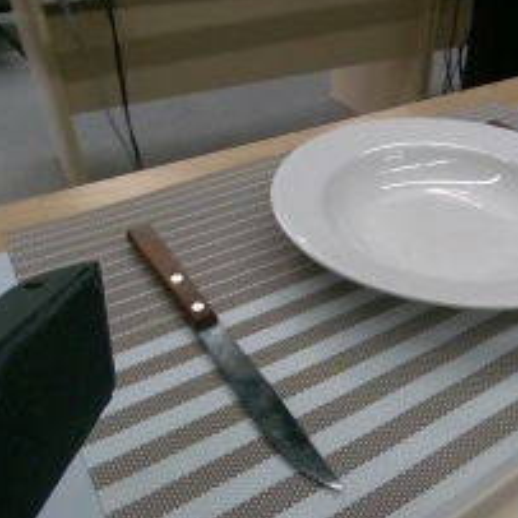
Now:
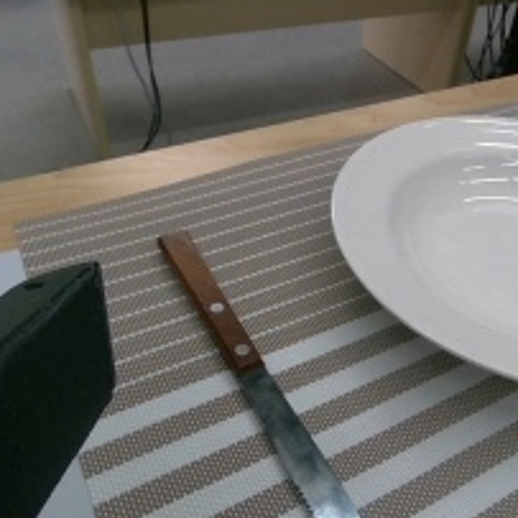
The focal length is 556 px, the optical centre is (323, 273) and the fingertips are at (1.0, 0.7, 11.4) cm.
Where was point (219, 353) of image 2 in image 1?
[179, 314]
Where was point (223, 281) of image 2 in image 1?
[185, 263]
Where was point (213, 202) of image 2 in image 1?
[175, 206]
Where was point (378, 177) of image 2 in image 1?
[312, 171]
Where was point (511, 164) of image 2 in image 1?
[423, 152]
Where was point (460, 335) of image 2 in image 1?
[390, 280]
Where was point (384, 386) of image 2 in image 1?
[322, 329]
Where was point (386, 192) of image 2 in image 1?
[319, 182]
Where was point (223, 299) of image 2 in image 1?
[182, 272]
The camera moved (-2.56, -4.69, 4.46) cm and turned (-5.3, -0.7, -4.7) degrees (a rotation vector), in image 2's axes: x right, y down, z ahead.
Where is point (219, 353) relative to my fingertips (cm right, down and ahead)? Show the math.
Same point in image 1: (179, 314)
Lens distortion: small
With the camera's turn undone = (179, 314) rotated by (5.3, 0.7, 4.7) degrees = (186, 251)
Shift in y = 251 - 353 = -102 px
Pixels from centre = 251 - 273 = -22 px
Depth = (focal length × move down - pixels from centre × move ahead) / shift = (556 × (-4.69) - (-22) × 4.46) / (-102) = (-2607.64 - (-98.12)) / (-102) = -2509.52 / (-102) = 24.6 cm
Right of the camera = (x - centre x) × depth / focal length = (219 - 323) × 24.6 / 556 = -4.6 cm
Down from the camera = (y - centre y) × depth / focal length = (353 - 273) × 24.6 / 556 = 3.5 cm
From the fingertips = (right, down, depth) - fingertips = (-4.6, 3.5, 24.6) - (1.0, 0.7, 11.4) = (-5.6, 2.8, 13.2) cm
If I closed now, would that point be between the fingertips? no
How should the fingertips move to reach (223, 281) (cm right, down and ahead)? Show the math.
Same point in image 1: (185, 263)
Lens distortion: small
With the camera's turn undone = (185, 263) rotated by (5.3, 0.7, 4.7) degrees = (195, 200)
Shift in y = 200 - 281 = -81 px
Pixels from centre = 200 - 273 = -73 px
Depth = (focal length × move down - pixels from centre × move ahead) / shift = (556 × (-4.69) - (-73) × 4.46) / (-81) = (-2607.64 - (-325.58)) / (-81) = -2282.06 / (-81) = 28.2 cm
Right of the camera = (x - centre x) × depth / focal length = (223 - 323) × 28.2 / 556 = -5.1 cm
Down from the camera = (y - centre y) × depth / focal length = (281 - 273) × 28.2 / 556 = 0.4 cm
From the fingertips = (right, down, depth) - fingertips = (-5.1, 0.4, 28.2) - (1.0, 0.7, 11.4) = (-6.1, -0.3, 16.8) cm
If I closed now, would that point be between the fingertips? no
